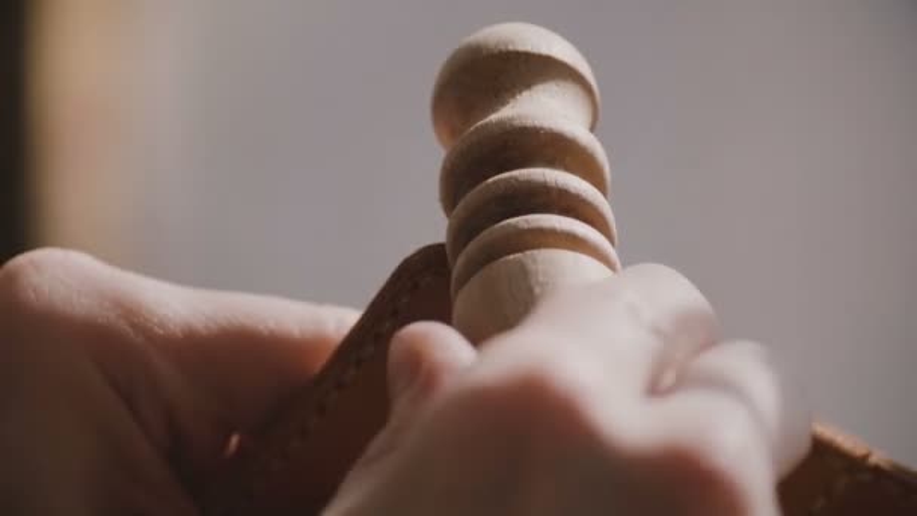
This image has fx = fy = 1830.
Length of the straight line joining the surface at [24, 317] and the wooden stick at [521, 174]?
approximately 4.2 inches
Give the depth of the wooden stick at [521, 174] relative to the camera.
approximately 10.7 inches
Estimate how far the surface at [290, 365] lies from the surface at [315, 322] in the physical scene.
approximately 0.4 inches
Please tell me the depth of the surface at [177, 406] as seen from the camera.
approximately 13.3 inches
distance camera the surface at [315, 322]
approximately 13.5 inches
